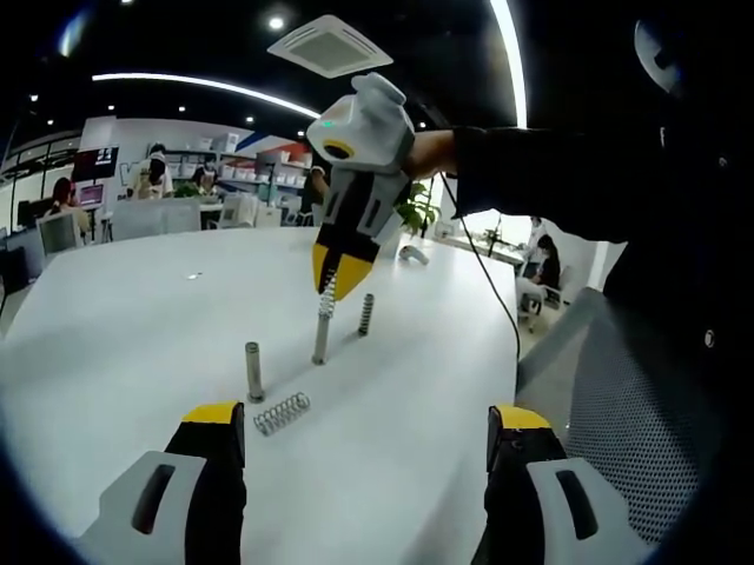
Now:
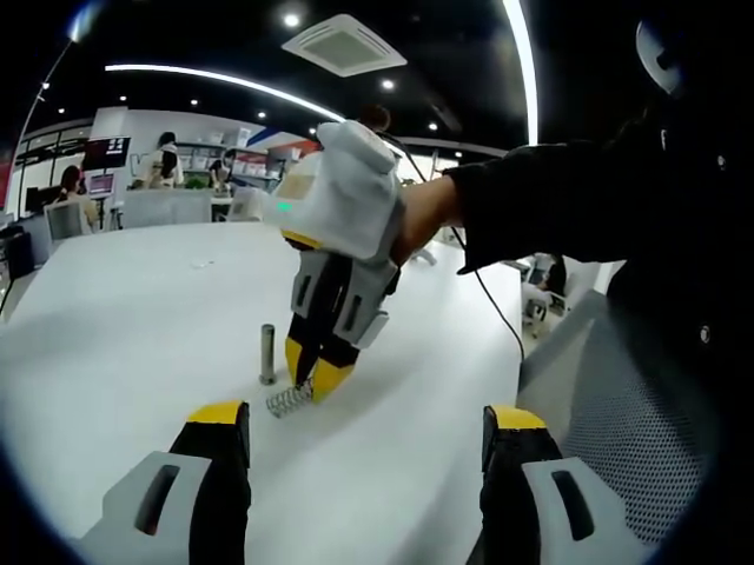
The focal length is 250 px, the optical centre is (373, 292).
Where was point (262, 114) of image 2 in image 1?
[250, 119]
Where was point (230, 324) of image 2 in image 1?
[220, 335]
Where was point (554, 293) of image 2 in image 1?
[548, 287]
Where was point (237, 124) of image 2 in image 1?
[225, 129]
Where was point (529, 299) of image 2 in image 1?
[524, 293]
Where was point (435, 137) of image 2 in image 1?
hidden
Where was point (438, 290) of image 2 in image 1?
[433, 288]
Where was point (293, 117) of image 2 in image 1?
[281, 120]
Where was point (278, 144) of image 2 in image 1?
[267, 148]
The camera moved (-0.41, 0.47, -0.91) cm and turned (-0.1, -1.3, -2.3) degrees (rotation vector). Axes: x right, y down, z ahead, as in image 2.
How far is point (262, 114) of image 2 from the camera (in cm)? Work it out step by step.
In image 1: (250, 119)
Lens distortion: too large to triangulate
Depth ≈ 378.3 cm
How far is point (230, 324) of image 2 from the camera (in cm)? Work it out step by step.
In image 1: (220, 335)
Lens distortion: too large to triangulate
Depth ≈ 28.1 cm
